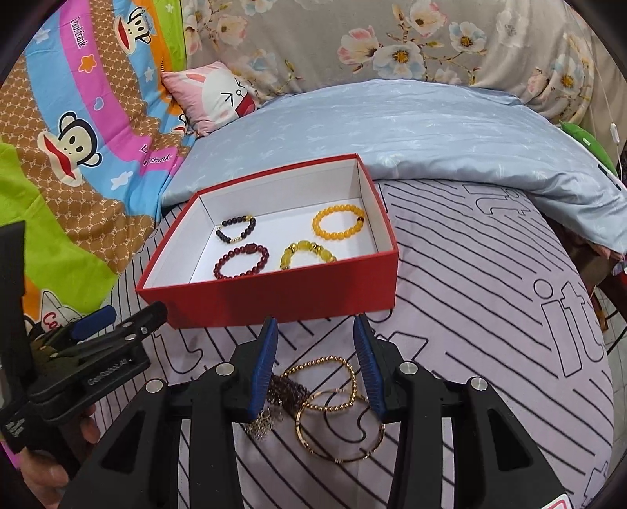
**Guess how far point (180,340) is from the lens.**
About 0.215 m.

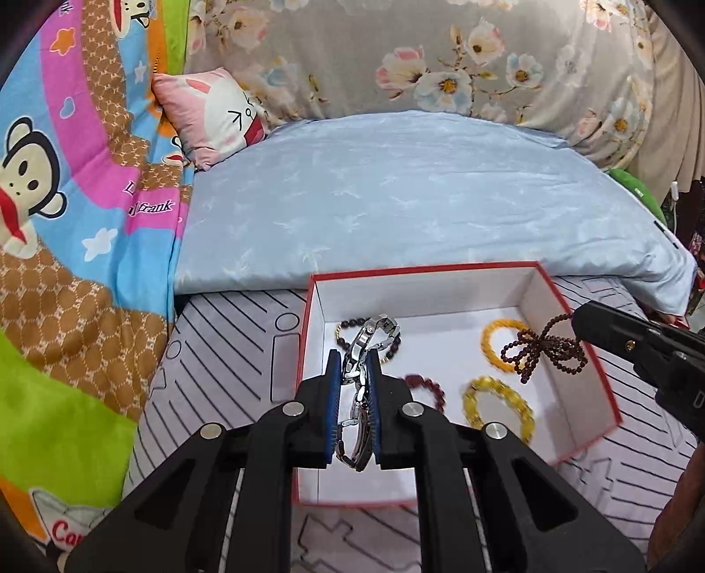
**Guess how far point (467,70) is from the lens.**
About 0.672 m.

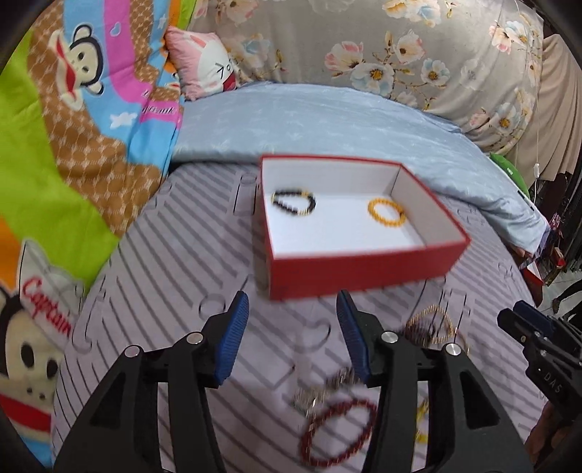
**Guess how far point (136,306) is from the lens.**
About 0.178 m.

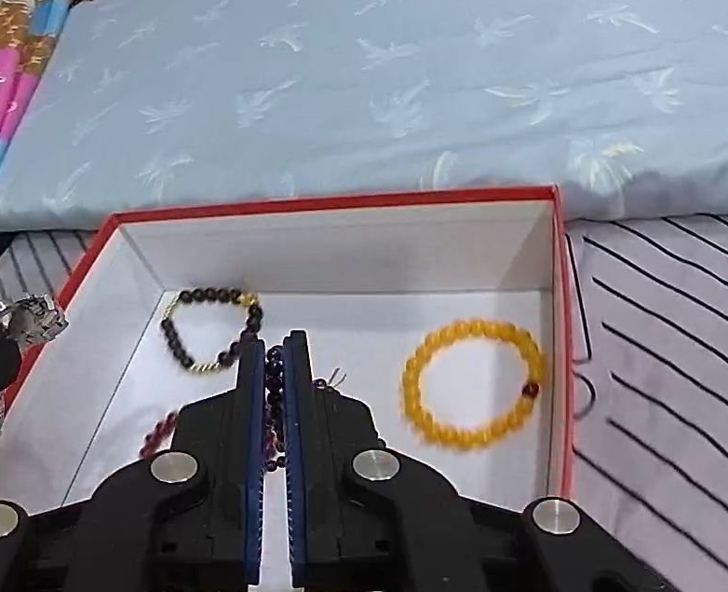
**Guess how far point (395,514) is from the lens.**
About 0.075 m.

